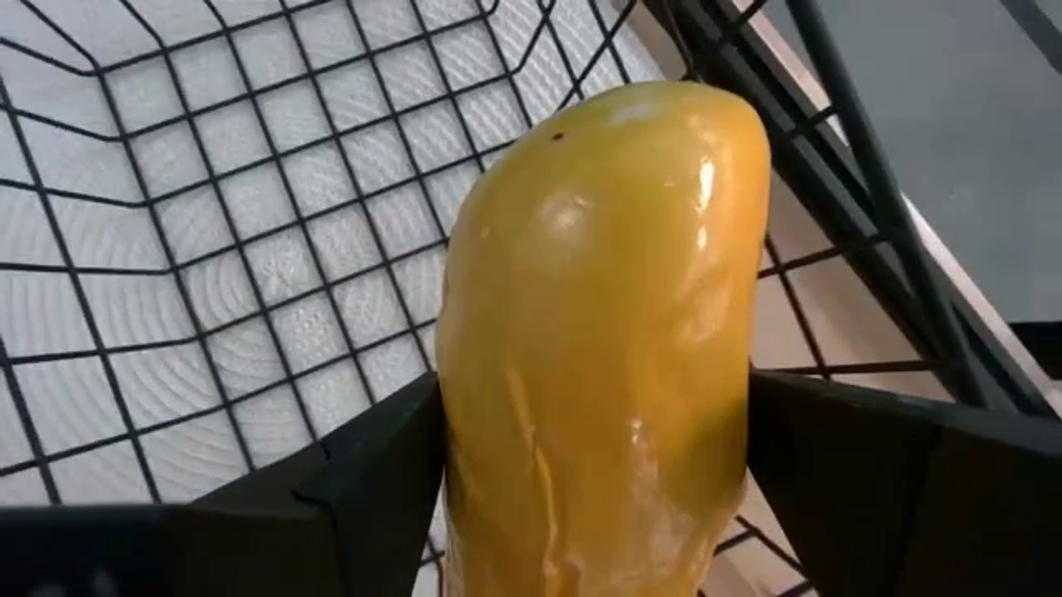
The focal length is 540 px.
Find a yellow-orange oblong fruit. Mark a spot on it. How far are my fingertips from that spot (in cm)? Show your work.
Where the fingertips would meet: pixel (589, 392), depth ≈ 10.9 cm
Yellow-orange oblong fruit: pixel (599, 315), depth ≈ 7.3 cm
Ahead = object depth - fingertip depth = 7.3 - 10.9 = -3.6 cm
Right of the fingertips ≈ -0.2 cm
Down from the fingertips ≈ -1.6 cm
Straight-line distance = sqrt(ahead^2 + right^2 + down^2) = sqrt((-3.6)^2 + (-0.2)^2 + (-1.6)^2) = 3.9 cm
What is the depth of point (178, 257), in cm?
21.7
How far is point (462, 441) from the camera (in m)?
0.085
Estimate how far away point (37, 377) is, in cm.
20.7
